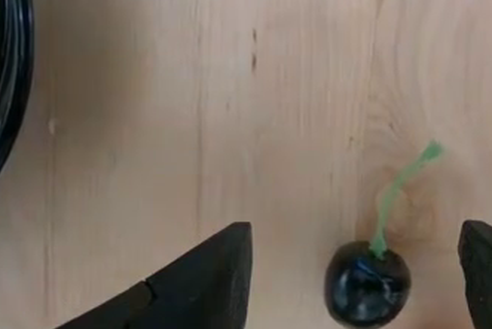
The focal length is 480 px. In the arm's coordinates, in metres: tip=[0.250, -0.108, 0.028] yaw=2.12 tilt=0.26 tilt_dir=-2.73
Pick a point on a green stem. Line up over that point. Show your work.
Green stem: pixel (385, 212)
Where the gripper would land: (329, 213)
Offset right in the image ≈ 0.017 m
Offset up in the image ≈ 0.000 m
Image right, in the arm's axes = (cos(yaw), sin(yaw)) = (cos(2.12), sin(2.12)) = (-0.522, 0.853)
Image up, in the arm's axes = (-sin(yaw), cos(yaw)) = (-0.853, -0.522)
Move = offset right × image right + offset up × image up = 0.017 × (-0.522, 0.853) + 0.000 × (-0.853, -0.522) = (-0.009, 0.015) m
Target = tip + move = (0.250, -0.108) + (-0.009, 0.015) = (0.241, -0.093) m
Distance to move = √((-0.009)² + 0.015²) = 0.017 m
Lined up before the move (within 0.02 m)? 0.017 < 0.02, so yes
